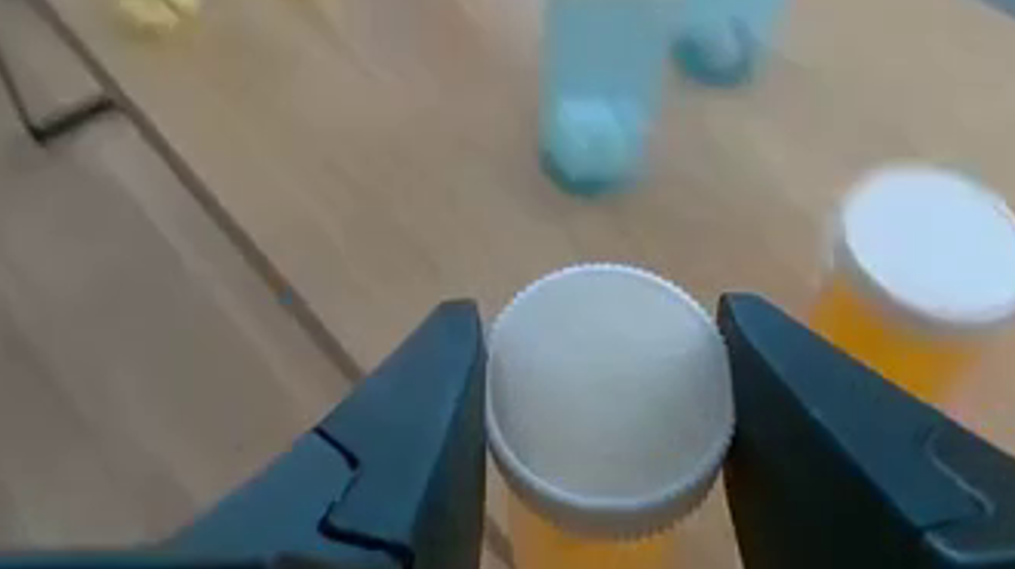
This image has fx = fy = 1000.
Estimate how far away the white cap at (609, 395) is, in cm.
10.4
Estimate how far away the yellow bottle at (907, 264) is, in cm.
12.4
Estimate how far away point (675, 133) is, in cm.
23.9
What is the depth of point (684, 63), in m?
0.251
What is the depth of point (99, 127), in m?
0.432
